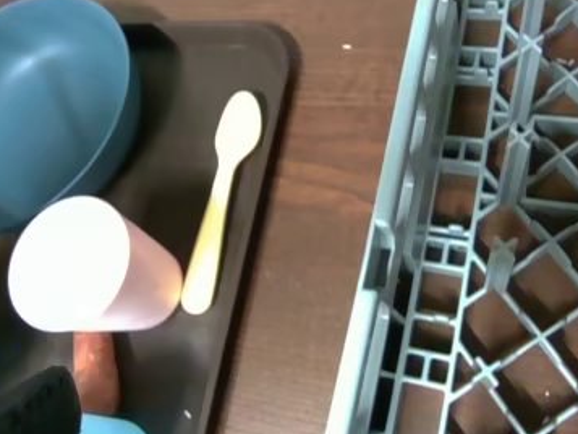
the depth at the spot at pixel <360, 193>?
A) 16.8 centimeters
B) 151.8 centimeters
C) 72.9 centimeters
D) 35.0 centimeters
D
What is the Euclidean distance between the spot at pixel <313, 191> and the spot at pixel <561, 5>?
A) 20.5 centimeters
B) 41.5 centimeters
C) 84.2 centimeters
A
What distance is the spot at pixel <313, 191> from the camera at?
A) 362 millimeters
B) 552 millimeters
A
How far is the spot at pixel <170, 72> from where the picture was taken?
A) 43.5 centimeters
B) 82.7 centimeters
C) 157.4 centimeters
A
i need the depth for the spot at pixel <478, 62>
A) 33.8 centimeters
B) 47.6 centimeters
A
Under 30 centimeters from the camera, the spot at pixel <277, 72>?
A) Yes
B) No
B
